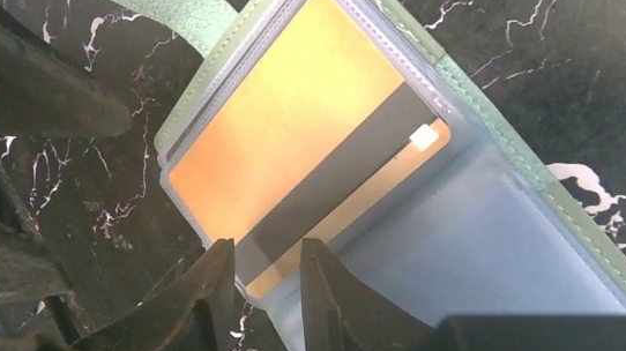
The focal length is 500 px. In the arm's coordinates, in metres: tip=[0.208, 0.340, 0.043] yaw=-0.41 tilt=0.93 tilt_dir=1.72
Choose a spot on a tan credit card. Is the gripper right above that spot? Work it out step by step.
Tan credit card: at (321, 132)
Going straight down, the gripper lands at: (268, 236)
Error right in the image ≈ 0.020 m
Error up in the image ≈ 0.033 m
Image right, in the arm's axes = (cos(yaw), sin(yaw)) = (cos(-0.41), sin(-0.41)) = (0.917, -0.399)
Image up, in the arm's axes = (-sin(yaw), cos(yaw)) = (0.399, 0.917)
Move = error right × image right + error up × image up = 0.020 × (0.917, -0.399) + 0.033 × (0.399, 0.917) = (0.032, 0.022) m
New position = tip + move = (0.208, 0.340) + (0.032, 0.022) = (0.240, 0.362) m
Length of the move = √(0.032² + 0.022²) = 0.039 m
Lined up (within 0.02 m)? 0.039 ≥ 0.02, so no
